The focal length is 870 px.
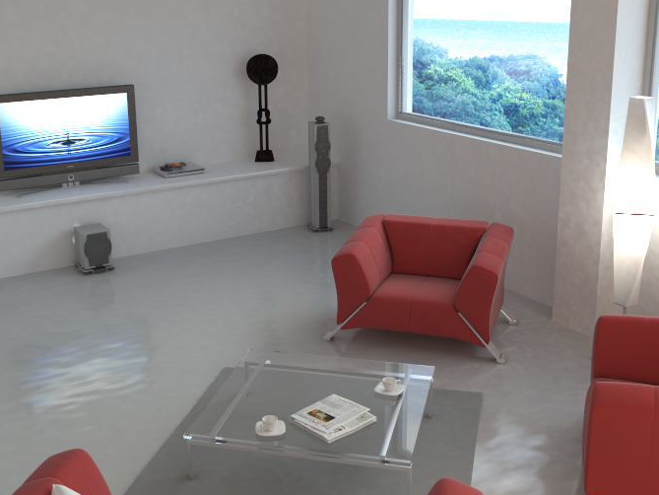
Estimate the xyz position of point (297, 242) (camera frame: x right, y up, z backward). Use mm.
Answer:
(-314, 55, -8658)

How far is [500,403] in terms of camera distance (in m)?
5.44

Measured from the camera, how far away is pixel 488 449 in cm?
493

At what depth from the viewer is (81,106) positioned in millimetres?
8015

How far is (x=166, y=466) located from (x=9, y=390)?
1.49m

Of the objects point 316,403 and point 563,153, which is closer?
point 316,403

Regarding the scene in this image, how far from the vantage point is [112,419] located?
17.2 feet

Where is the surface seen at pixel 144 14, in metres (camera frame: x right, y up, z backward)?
(-1.81, 2.27, -8.35)

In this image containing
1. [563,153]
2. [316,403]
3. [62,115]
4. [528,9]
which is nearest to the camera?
[316,403]

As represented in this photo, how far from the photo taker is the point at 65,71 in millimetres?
8088

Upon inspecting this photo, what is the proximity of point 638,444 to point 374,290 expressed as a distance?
2.48 m

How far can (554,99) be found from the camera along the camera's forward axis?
6.73 meters

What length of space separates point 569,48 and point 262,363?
9.97ft

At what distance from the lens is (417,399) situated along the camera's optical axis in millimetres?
4852

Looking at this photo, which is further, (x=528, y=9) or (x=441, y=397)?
(x=528, y=9)

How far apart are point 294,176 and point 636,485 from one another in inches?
216

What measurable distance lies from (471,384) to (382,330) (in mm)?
1011

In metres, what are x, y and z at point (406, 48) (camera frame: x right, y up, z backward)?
(0.72, 1.87, -8.16)

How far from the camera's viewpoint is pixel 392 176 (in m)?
8.47

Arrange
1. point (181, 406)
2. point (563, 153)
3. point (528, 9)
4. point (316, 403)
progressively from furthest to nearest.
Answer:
point (528, 9)
point (563, 153)
point (181, 406)
point (316, 403)

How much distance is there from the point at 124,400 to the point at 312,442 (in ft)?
5.21

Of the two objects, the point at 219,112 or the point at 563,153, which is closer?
the point at 563,153

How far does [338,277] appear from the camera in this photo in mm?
6141
